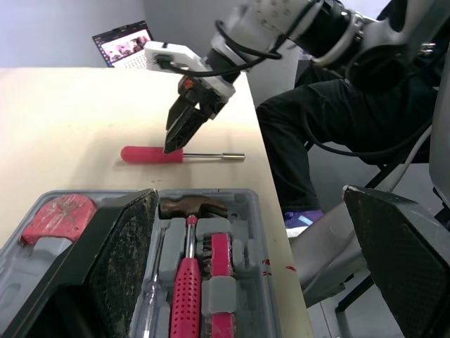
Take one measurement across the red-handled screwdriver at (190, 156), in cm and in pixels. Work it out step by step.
Actual span ≈ 17.3 cm
Endpoints: (121, 154), (244, 158)
Apparent span = √((244 - 121)² + (158 - 154)²) = 123 px
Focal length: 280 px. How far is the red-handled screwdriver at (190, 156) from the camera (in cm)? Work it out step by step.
Depth = focal length · actual span / apparent span = 280 · 17.3 / 123 = 39.4 cm
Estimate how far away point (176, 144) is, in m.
0.355
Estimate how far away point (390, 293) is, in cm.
7.6
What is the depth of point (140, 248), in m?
0.084
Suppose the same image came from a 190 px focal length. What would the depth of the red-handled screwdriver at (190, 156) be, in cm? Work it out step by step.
Depth = focal length · actual span / apparent span = 190 · 17.3 / 123 = 26.7 cm
